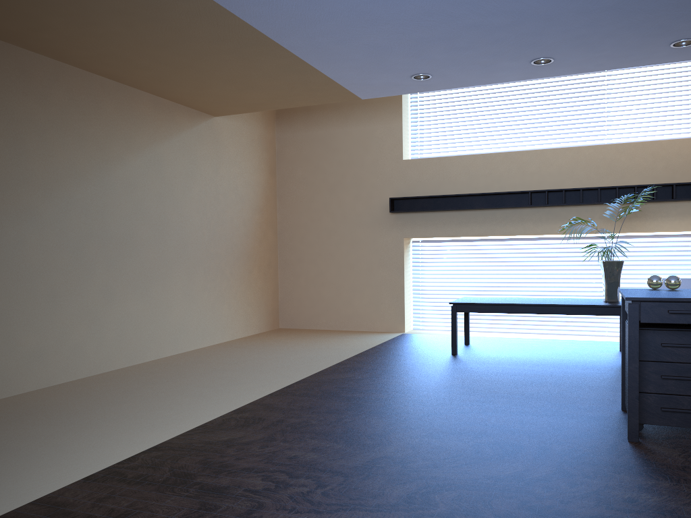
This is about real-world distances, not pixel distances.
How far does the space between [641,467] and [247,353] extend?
4796 mm

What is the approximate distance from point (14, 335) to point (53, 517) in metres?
2.95

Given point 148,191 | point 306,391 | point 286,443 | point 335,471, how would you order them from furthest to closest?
point 148,191, point 306,391, point 286,443, point 335,471

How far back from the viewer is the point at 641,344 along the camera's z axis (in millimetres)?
3806

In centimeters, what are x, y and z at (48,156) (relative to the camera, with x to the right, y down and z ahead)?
(-273, -109, 550)

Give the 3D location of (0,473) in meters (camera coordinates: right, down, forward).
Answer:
(-1.90, 1.09, 3.30)

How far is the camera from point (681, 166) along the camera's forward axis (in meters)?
7.40

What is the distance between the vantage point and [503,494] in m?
2.90

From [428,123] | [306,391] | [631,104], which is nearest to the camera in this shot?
[306,391]

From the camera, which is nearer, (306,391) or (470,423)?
(470,423)

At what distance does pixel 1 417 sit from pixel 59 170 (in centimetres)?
236

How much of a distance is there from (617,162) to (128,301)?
6.20 m

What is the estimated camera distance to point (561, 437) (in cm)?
378

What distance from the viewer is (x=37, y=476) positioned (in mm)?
3240

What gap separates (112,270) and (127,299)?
0.38 meters

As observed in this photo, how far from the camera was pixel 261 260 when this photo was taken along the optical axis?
9.08 metres

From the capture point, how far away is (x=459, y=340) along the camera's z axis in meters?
7.98

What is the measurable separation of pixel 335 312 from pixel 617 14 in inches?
225

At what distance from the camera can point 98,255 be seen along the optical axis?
6059mm

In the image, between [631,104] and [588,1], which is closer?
[588,1]

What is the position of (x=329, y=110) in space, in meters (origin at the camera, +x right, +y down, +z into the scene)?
(-0.24, -2.51, 9.14)

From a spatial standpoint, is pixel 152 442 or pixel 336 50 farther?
pixel 336 50

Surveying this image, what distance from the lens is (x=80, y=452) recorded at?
3633mm
